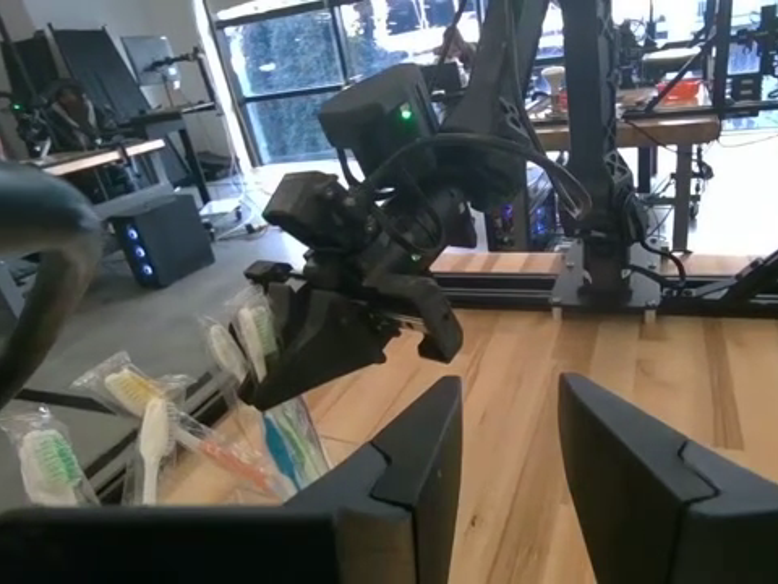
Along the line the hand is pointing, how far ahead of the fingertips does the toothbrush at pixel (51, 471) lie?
roughly 10.6 cm
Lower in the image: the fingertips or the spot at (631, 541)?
the spot at (631, 541)
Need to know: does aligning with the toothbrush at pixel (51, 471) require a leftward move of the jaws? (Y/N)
Y
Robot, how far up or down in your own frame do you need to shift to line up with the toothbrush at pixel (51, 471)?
10.7 cm down
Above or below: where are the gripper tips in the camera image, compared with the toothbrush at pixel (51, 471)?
above
